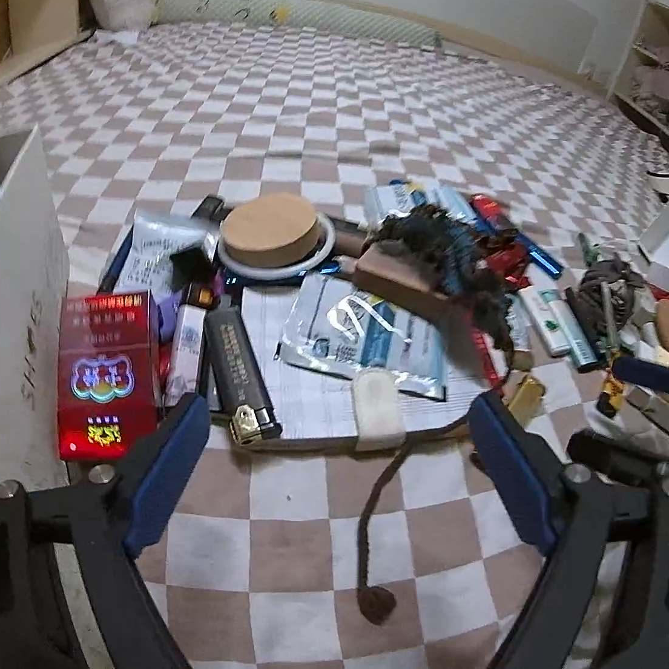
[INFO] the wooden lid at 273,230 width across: 6.3cm
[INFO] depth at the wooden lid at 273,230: 23.9cm
